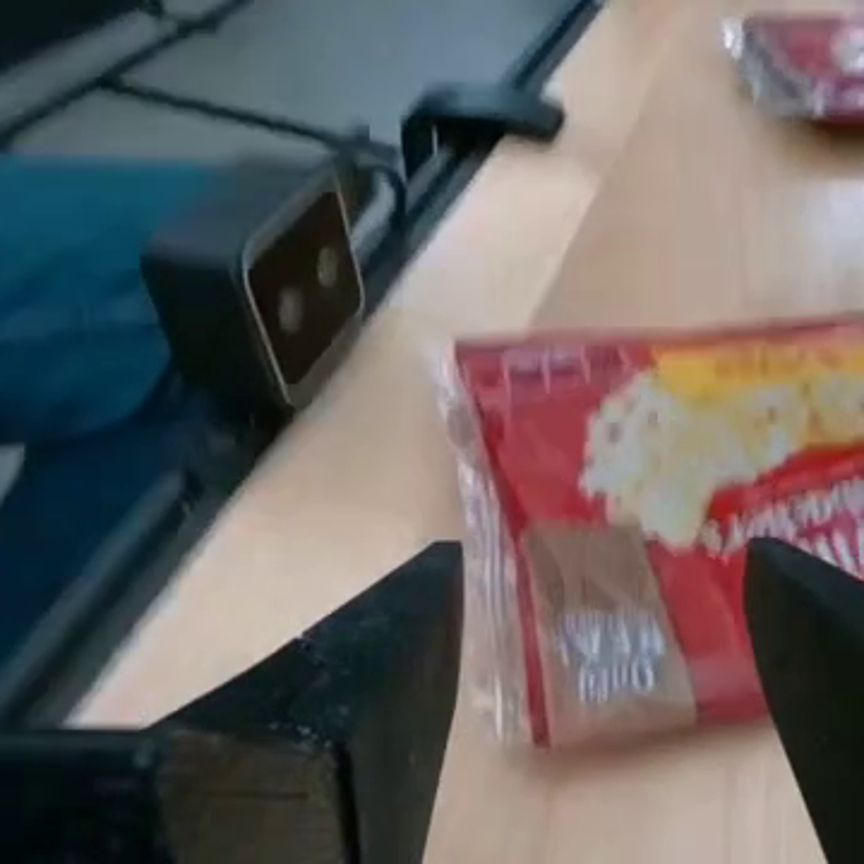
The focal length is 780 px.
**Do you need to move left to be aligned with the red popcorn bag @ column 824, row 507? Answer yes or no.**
no

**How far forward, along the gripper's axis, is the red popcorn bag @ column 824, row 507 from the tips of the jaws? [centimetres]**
5.5 centimetres

